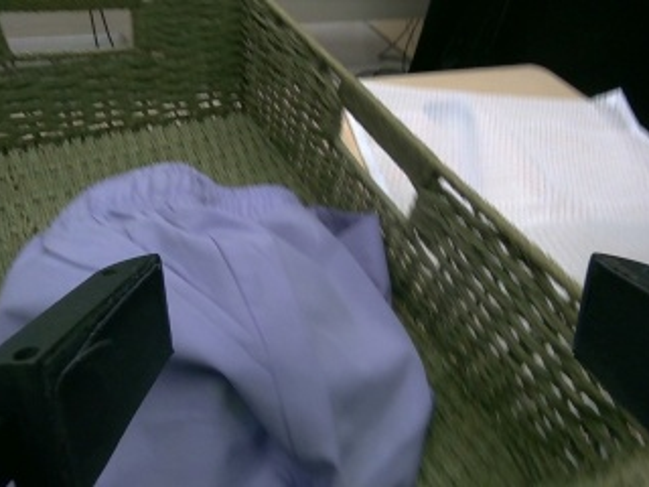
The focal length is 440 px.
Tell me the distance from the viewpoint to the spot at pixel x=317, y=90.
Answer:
Approx. 0.288 m.
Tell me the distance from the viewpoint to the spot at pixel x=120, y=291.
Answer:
Approx. 0.078 m.
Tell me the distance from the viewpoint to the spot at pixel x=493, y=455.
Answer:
Approx. 0.234 m.
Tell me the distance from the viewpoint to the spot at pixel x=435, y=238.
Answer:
Approx. 0.236 m.
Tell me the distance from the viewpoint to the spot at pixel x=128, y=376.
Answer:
Approx. 0.077 m.
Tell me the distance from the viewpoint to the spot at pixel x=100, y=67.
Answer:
Approx. 0.316 m.
